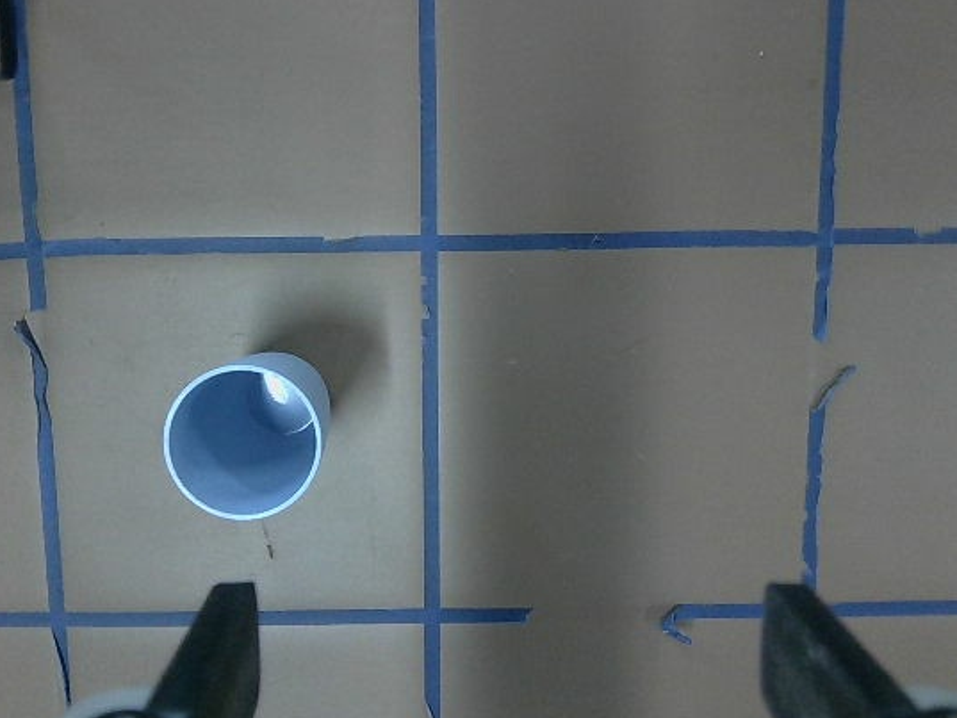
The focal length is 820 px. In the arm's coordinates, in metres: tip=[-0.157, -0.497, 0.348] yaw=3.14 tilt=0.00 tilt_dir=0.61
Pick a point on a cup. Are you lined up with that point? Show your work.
Cup: pixel (246, 424)
Where the gripper would land: (462, 339)
Error right in the picture ~ -0.134 m
Error up in the picture ~ -0.051 m
Picture right, in the arm's axes = (cos(yaw), sin(yaw)) = (cos(3.14), sin(3.14)) = (-1.000, 0.002)
Picture up, in the arm's axes = (-sin(yaw), cos(yaw)) = (-0.002, -1.000)
Move = error right * picture right + error up * picture up = -0.134 * (-1.000, 0.002) + (-0.051) * (-0.002, -1.000) = (0.134, 0.051) m
Goal = tip + move = (-0.157, -0.497) + (0.134, 0.051) = (-0.023, -0.446) m
Length of the move = sqrt(0.134**2 + 0.051**2) = 0.143 m
Lined up (within 0.02 m)? 0.143 >= 0.02, so no
